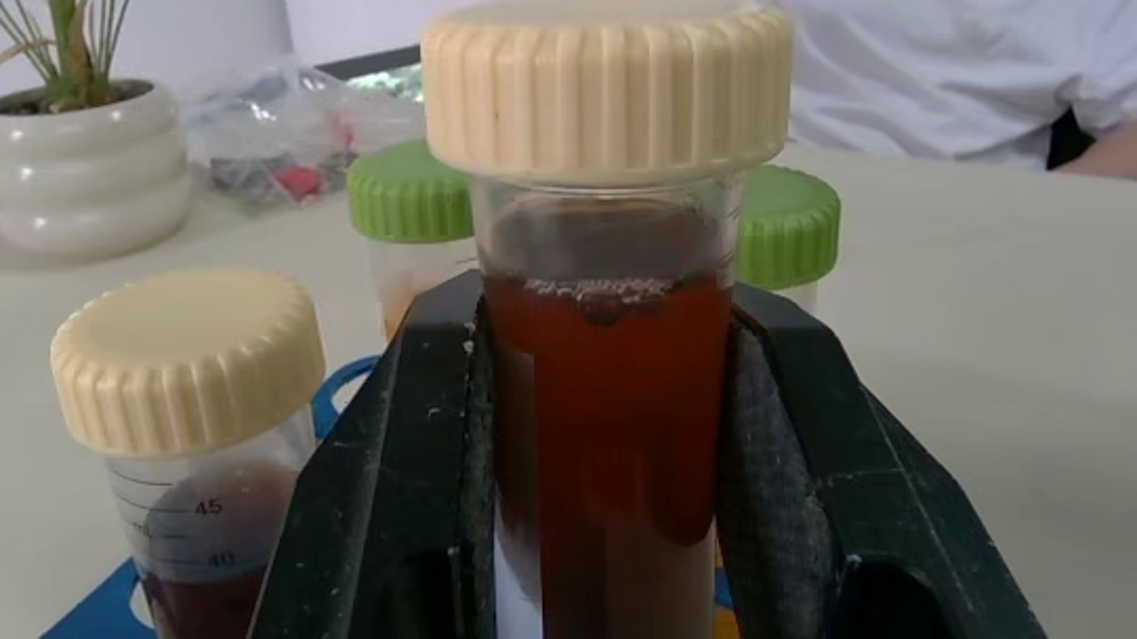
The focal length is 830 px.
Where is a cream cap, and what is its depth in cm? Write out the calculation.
Position in the image: (185, 362)
Edge pixels: (60, 393), (319, 328)
Apparent span = √((319 − 60)² + (393 − 328)²) = 267 px
Physical span ≈ 3.3 cm
Distance = focal length × physical span / apparent span = 830 × 3.3 / 267 = 10.3 cm
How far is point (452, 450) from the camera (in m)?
0.062
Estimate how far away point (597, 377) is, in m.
0.073
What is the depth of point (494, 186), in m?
0.071
